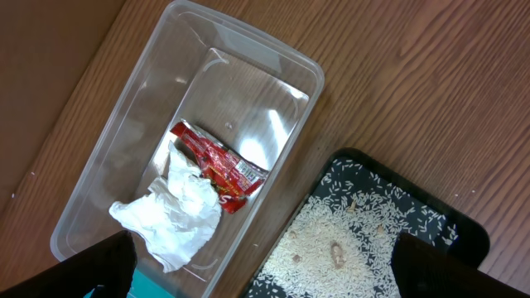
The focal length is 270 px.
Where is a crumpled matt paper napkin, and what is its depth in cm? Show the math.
Pixel: (179, 210)
Edges: (148, 187), (205, 243)
Size in pixels = √((205 - 148)² + (243 - 187)²) = 80 px
True size ≈ 10.4 cm
Distance = focal length × true size / size in pixels = 270 × 10.4 / 80 = 35.1 cm
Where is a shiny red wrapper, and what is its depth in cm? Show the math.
Pixel: (217, 161)
Edges: (174, 127), (250, 194)
Size in pixels = √((250 - 174)² + (194 - 127)²) = 101 px
True size ≈ 12.7 cm
Distance = focal length × true size / size in pixels = 270 × 12.7 / 101 = 34.0 cm
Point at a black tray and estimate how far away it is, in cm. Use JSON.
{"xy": [464, 232], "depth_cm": 30.8}
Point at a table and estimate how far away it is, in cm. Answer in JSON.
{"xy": [415, 83], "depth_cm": 32.5}
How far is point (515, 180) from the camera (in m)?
0.303
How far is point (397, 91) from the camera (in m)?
0.329
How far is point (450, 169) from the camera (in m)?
0.316
